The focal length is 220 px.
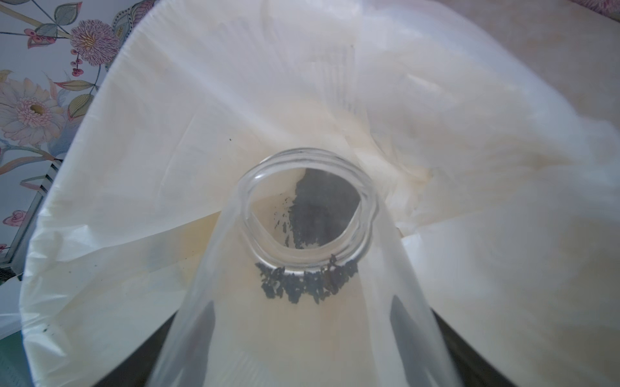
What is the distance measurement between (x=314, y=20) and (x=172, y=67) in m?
0.083

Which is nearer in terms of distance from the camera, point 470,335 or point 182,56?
point 182,56

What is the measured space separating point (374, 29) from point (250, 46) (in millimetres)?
82

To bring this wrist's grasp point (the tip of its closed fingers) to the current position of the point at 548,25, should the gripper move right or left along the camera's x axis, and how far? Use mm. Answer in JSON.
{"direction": "right", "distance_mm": 377}

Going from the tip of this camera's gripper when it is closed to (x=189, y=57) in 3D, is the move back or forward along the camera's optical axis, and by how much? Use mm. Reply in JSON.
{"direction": "forward", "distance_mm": 28}

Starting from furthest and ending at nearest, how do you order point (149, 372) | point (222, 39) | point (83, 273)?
1. point (83, 273)
2. point (222, 39)
3. point (149, 372)

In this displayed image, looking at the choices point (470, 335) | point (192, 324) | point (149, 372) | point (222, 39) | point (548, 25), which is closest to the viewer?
point (149, 372)

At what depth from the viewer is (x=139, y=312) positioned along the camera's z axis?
164mm

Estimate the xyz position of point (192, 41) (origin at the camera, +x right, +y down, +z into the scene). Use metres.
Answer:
(-0.059, -0.072, 0.116)

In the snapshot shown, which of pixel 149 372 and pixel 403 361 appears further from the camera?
pixel 403 361

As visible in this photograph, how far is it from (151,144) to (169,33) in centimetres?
6.8

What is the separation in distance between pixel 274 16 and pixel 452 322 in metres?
0.232

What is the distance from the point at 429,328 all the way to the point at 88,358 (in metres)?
0.190

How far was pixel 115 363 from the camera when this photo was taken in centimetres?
13.7

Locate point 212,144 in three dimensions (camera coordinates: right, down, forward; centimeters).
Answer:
(-7.5, -3.2, 17.9)

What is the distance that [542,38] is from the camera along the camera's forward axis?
13.08 inches

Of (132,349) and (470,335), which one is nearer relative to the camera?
(132,349)

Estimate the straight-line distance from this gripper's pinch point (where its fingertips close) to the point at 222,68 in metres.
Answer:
0.135

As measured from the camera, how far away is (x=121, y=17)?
0.492m

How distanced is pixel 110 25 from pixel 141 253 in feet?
1.911

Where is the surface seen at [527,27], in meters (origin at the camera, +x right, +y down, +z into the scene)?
(0.351, -0.230, 0.337)

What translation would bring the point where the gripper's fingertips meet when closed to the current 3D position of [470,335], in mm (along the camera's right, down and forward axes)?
(133, 61, 77)

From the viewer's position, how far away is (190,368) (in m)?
0.082

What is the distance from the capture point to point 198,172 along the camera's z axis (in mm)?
186

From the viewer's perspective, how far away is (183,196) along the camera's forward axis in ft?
0.609

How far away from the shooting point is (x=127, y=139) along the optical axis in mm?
133

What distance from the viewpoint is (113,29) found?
49.3 cm
